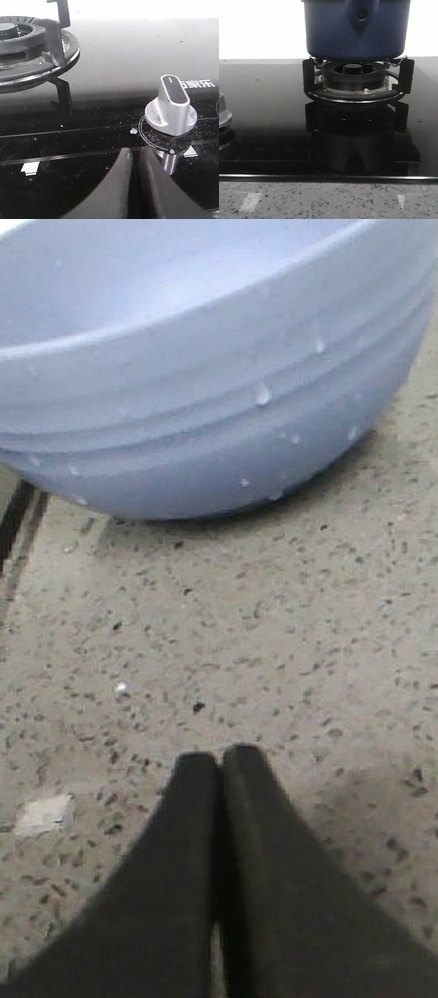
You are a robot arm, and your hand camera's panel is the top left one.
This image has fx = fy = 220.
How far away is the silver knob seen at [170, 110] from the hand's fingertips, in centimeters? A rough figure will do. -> 6 centimetres
